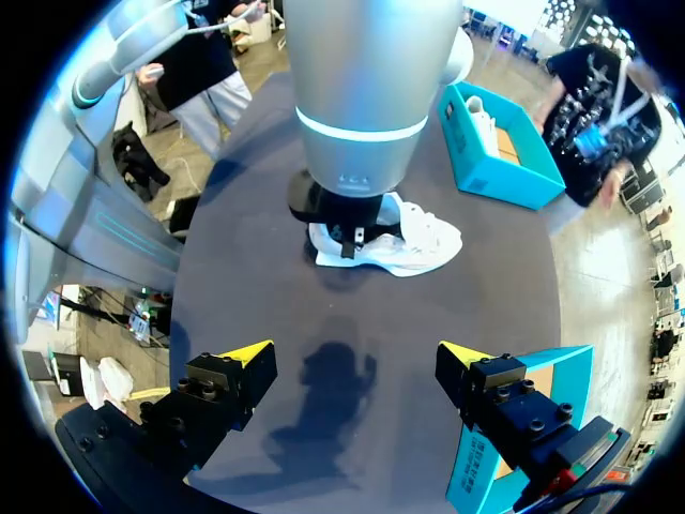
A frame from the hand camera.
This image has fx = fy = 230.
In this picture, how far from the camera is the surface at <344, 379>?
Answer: 36.7 cm.
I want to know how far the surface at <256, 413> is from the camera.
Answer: 33.0 cm.
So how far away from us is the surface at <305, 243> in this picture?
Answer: 43.5 cm.
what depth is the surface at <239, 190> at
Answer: 46.2 cm.
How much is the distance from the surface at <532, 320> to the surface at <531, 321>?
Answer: 0.5 cm.
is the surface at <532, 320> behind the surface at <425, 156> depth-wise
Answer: No.
